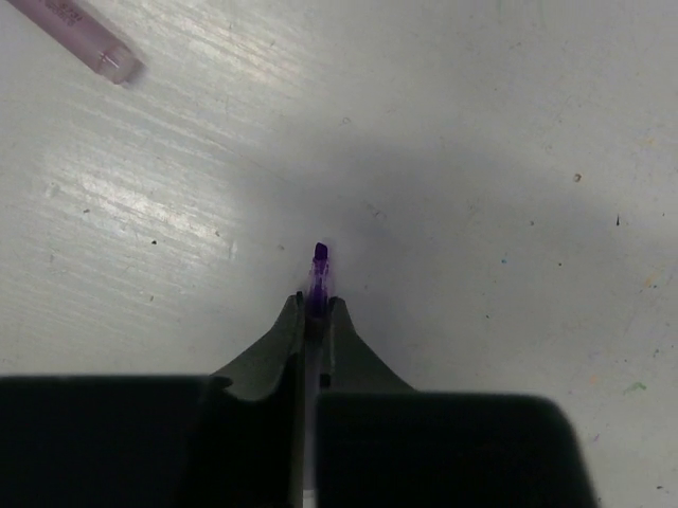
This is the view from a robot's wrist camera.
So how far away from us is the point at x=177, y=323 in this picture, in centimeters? 15.1
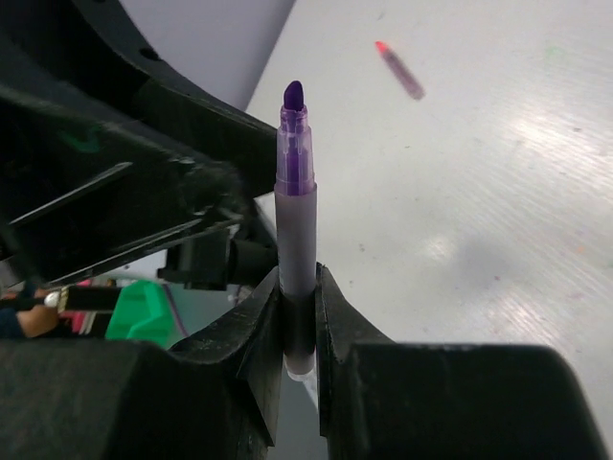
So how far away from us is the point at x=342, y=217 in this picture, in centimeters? 45.6
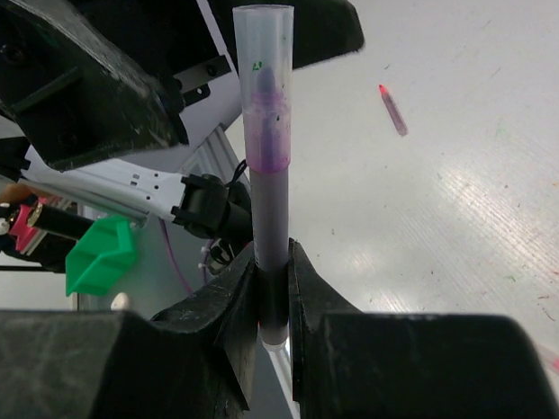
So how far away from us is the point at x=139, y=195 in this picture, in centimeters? 48.8
